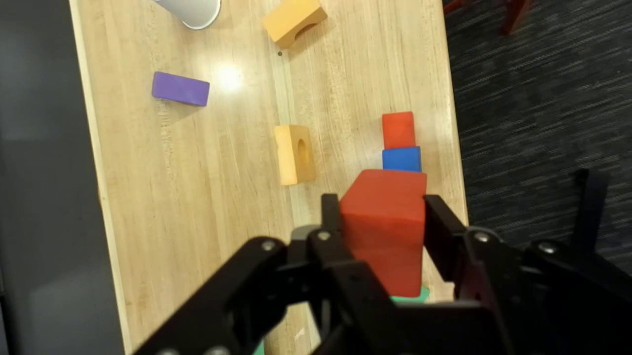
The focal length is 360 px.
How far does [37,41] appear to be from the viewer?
231.7cm

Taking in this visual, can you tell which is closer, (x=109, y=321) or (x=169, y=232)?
(x=169, y=232)

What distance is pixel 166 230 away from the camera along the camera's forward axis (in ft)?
1.994

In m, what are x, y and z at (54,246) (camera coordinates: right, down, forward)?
(-1.744, 0.459, 2.415)

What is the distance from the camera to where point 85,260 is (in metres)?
2.330

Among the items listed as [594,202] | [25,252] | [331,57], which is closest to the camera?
[331,57]

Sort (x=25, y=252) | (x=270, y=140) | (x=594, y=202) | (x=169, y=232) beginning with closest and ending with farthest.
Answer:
(x=270, y=140)
(x=169, y=232)
(x=594, y=202)
(x=25, y=252)

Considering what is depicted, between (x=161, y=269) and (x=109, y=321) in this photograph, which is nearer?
(x=161, y=269)

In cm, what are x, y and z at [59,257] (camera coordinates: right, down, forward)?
(-171.1, 53.4, 241.0)

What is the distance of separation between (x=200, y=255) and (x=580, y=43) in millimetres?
1398

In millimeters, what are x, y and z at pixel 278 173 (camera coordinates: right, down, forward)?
(-56, -6, 537)

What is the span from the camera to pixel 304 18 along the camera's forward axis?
0.463 m

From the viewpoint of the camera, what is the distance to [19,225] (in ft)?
8.279

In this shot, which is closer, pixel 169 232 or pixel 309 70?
pixel 309 70

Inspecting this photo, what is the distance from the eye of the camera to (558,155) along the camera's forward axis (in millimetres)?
1285

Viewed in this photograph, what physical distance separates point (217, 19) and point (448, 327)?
1.863ft

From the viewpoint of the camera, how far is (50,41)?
2274mm

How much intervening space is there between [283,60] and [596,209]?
1238 millimetres

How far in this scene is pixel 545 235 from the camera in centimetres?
132.7

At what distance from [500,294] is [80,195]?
105.96 inches

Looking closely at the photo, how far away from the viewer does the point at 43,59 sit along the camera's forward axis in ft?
7.574

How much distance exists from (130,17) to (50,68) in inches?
87.50

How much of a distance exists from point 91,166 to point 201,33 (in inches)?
81.79
